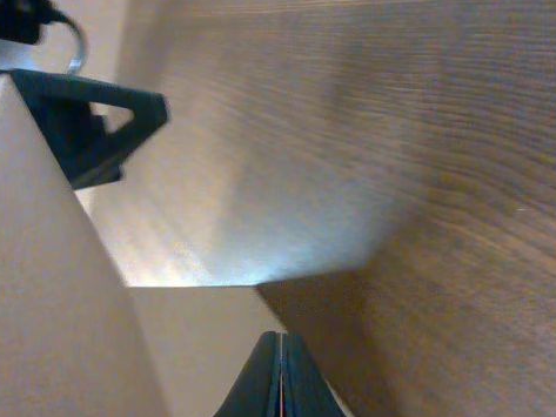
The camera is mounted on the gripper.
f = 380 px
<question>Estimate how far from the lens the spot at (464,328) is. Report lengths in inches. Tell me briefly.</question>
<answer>From the lens, the spot at (464,328) is about 6.7 in away.</answer>
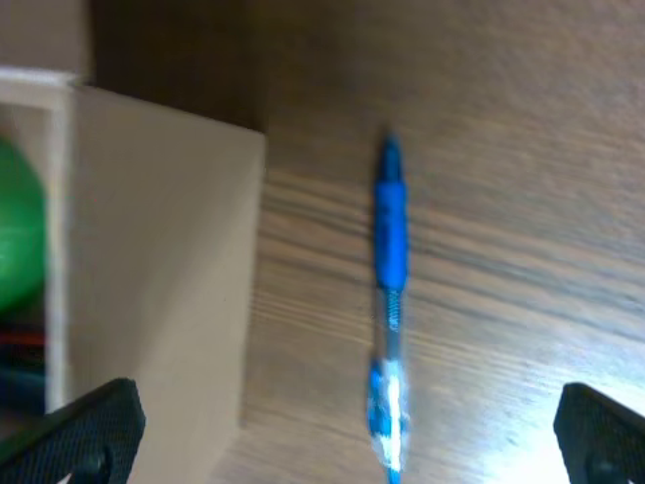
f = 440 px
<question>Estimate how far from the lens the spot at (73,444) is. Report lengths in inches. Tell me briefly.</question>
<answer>From the lens, the spot at (73,444) is about 3.0 in away.</answer>
